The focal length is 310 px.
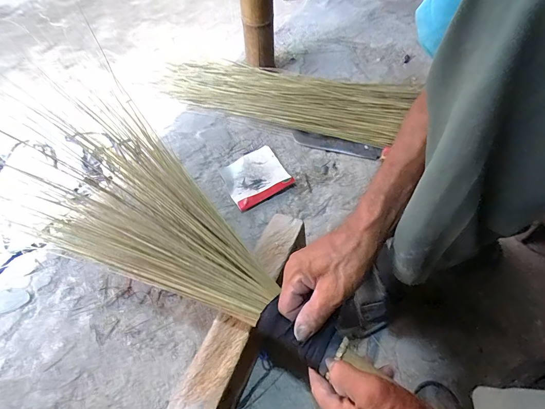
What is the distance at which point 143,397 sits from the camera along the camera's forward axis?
17.72 inches

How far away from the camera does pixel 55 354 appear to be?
0.489 m

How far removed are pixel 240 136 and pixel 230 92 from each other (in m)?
0.149

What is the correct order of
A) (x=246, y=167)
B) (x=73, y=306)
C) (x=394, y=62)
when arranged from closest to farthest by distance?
(x=73, y=306), (x=246, y=167), (x=394, y=62)

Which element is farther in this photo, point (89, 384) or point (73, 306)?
point (73, 306)

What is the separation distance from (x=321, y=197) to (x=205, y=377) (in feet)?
1.249

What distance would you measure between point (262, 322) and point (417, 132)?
0.278 metres

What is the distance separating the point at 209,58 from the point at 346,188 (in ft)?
5.760

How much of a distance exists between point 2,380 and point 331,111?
0.767 meters

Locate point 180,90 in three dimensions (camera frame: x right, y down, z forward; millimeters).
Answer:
(-249, -311, 852)

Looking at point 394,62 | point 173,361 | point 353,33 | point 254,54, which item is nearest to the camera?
point 173,361

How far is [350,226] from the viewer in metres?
0.334

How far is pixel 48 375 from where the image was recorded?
47.2cm

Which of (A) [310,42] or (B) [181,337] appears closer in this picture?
(B) [181,337]

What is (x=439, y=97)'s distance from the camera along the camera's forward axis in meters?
0.238

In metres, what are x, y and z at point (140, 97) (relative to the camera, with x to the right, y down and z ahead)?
(-0.356, -0.290, 0.847)

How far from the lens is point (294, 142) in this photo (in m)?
0.730

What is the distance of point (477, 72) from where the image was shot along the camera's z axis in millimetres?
176

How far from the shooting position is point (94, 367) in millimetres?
479

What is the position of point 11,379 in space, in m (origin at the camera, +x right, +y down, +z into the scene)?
(-0.390, 0.262, 0.469)

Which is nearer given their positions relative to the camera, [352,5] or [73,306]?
[73,306]

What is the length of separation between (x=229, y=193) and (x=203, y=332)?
0.274 meters

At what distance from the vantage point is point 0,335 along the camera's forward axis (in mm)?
511
